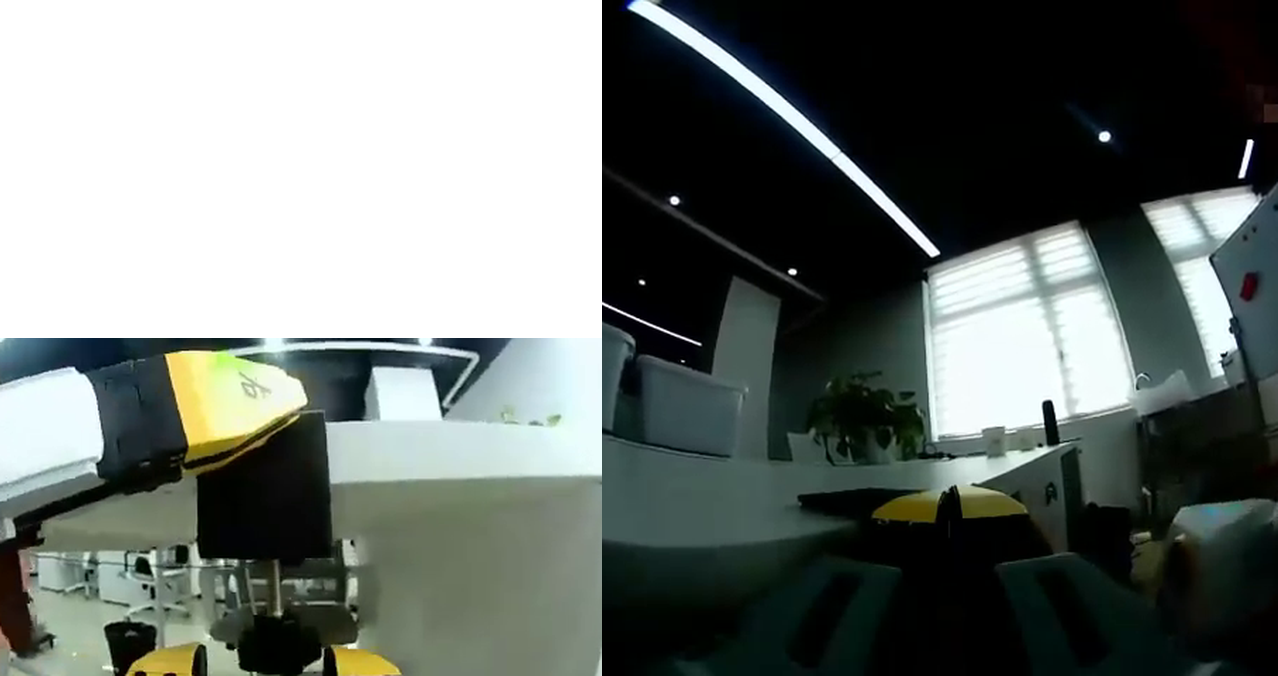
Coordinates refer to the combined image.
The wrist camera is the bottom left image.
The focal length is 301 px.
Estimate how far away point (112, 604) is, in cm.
290.4
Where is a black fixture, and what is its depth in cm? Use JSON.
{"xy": [264, 502], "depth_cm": 10.6}
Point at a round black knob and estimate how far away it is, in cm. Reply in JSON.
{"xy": [280, 647], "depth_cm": 10.7}
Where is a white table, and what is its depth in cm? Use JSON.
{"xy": [486, 466], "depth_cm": 9.9}
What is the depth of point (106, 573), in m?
2.978
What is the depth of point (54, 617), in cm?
201.9
